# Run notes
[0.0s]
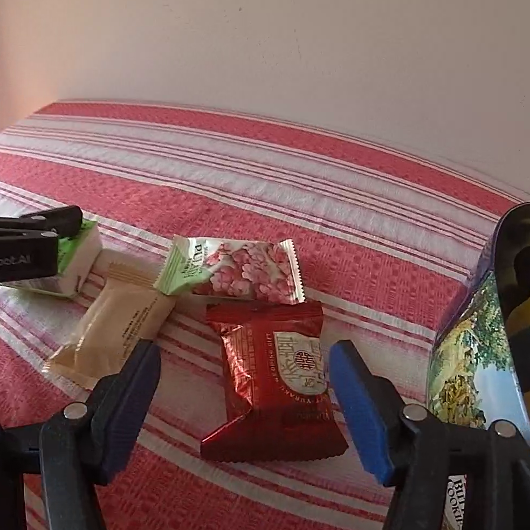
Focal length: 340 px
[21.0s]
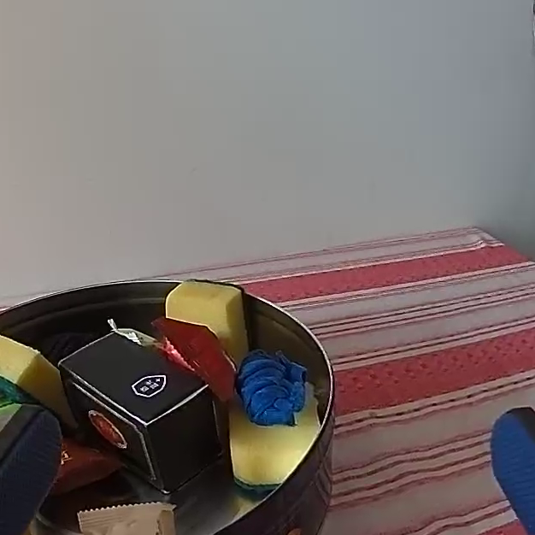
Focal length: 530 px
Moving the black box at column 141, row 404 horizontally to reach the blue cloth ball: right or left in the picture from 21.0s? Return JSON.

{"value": "right"}

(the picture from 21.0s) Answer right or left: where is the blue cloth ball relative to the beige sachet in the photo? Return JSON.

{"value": "right"}

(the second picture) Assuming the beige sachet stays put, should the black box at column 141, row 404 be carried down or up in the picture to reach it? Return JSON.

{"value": "down"}

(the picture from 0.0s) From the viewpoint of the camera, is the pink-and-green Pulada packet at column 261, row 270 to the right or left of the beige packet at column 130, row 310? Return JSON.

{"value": "right"}

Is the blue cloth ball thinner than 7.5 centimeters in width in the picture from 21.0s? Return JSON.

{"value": true}

